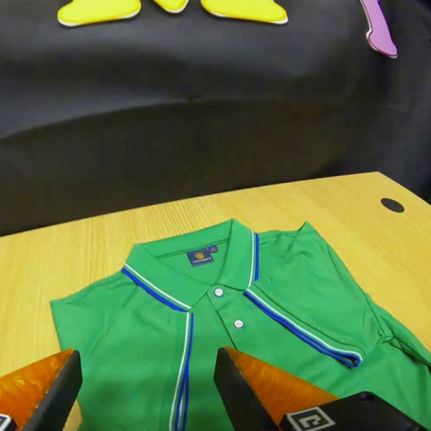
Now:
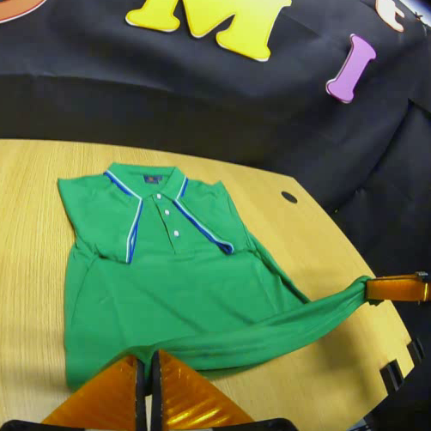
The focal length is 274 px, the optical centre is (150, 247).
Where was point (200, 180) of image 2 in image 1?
[276, 229]
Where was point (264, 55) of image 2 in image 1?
[279, 15]
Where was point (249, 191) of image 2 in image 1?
[346, 218]
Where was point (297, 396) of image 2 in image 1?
out of view
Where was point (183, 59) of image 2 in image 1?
[176, 48]
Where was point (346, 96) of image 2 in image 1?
[391, 49]
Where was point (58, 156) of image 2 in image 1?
[57, 252]
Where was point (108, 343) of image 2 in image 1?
out of view
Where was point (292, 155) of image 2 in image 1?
[369, 143]
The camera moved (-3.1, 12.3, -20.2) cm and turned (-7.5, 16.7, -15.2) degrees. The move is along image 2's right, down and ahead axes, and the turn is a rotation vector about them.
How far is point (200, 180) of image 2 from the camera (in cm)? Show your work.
Same point in image 1: (276, 229)
Lens distortion: too large to triangulate
Depth by eye: about 56.6 cm
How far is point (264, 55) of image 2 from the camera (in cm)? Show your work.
Same point in image 1: (279, 15)
Lens distortion: too large to triangulate
Depth by eye: about 43.7 cm
